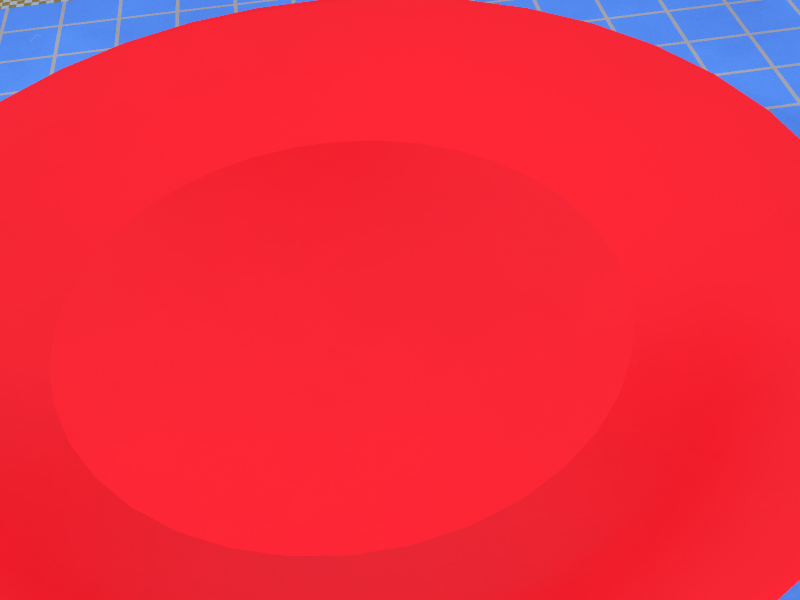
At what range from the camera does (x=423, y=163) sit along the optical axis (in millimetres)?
281

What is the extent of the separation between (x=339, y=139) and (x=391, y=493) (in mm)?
118

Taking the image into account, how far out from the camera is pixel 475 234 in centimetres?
26.0

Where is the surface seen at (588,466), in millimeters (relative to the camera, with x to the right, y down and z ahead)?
(36, 32, 206)

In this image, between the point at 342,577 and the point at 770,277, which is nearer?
the point at 342,577

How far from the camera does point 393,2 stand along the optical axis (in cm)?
31.1

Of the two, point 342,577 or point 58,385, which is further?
point 58,385

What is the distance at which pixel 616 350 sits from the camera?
9.03 inches

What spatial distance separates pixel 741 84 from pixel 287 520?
0.187 m

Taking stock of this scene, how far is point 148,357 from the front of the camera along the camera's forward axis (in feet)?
0.775

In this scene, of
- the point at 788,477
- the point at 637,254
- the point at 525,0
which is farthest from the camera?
the point at 525,0

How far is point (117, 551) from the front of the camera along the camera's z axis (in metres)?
0.196

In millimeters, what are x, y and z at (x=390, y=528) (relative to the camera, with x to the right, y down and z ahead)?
(-2, 42, 200)

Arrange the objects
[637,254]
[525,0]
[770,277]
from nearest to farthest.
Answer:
[770,277], [637,254], [525,0]

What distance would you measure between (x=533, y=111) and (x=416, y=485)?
12.0cm

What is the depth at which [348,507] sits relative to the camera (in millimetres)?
204

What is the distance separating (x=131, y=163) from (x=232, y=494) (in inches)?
4.34

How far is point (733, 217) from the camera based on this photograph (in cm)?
24.4

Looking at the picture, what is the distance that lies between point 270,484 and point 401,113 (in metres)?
0.123

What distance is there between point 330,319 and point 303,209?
4.1 centimetres

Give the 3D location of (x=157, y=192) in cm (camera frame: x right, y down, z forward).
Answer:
(-6.2, -2.8, 27.8)

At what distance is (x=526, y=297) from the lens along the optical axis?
9.55 inches

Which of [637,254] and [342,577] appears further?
[637,254]
